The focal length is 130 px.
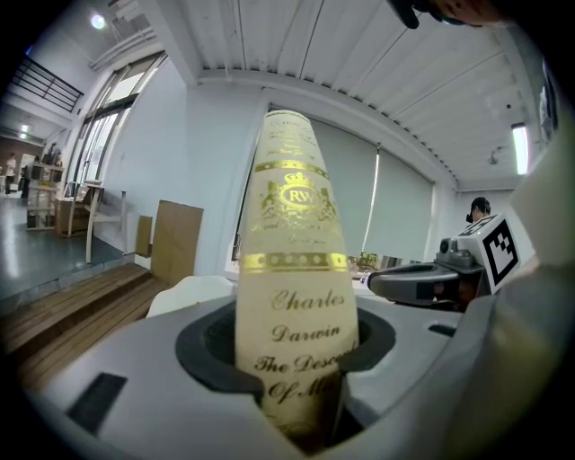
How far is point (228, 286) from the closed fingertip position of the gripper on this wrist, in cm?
118.9

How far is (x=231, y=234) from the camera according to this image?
1449mm

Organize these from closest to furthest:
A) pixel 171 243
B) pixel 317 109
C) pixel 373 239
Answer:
pixel 171 243 → pixel 317 109 → pixel 373 239

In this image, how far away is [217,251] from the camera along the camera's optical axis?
1415mm

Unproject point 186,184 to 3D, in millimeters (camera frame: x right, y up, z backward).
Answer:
(-1166, 504, -1318)

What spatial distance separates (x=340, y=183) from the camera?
174.7 centimetres

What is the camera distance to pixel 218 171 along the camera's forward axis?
53.78 inches

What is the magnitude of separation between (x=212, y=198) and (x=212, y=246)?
544 mm

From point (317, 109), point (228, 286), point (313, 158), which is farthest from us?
point (317, 109)

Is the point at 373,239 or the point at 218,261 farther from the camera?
the point at 373,239

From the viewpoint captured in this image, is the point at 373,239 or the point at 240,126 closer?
the point at 240,126

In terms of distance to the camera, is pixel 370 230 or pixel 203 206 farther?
pixel 370 230

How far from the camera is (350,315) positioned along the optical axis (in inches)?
2.25

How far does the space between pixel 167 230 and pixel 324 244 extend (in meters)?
1.88

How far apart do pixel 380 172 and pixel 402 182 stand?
0.56m

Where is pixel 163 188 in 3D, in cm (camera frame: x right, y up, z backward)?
(-149.3, 48.5, -127.2)

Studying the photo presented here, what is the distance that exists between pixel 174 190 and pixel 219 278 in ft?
3.82

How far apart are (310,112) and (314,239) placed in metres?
2.26

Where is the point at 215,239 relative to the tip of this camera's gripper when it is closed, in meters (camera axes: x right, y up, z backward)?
(-0.810, -0.073, -1.294)

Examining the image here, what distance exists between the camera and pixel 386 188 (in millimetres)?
1868

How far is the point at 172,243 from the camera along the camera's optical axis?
1302mm

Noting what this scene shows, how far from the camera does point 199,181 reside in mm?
1340

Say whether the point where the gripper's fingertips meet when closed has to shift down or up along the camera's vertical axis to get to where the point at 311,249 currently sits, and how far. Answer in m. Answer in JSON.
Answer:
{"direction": "up", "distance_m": 0.044}

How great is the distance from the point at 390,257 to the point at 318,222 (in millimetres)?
2817

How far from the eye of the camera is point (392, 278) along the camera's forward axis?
0.11 meters

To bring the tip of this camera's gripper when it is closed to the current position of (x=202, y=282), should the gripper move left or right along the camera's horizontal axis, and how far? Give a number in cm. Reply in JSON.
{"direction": "left", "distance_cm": 71.1}

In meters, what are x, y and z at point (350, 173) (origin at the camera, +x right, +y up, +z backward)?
(0.911, 0.779, -1.759)
